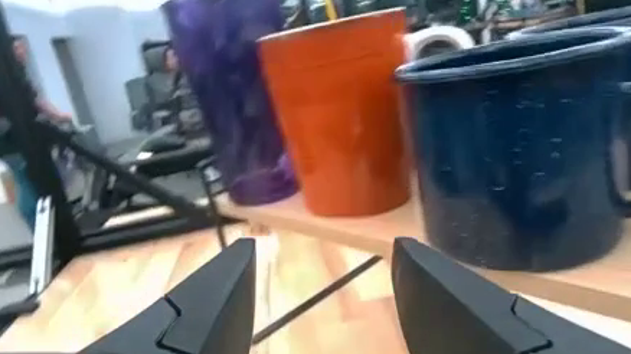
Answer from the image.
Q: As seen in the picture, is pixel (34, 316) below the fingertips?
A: yes
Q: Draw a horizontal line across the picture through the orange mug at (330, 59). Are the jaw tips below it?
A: yes
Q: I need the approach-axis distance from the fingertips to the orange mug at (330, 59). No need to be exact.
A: 18 centimetres
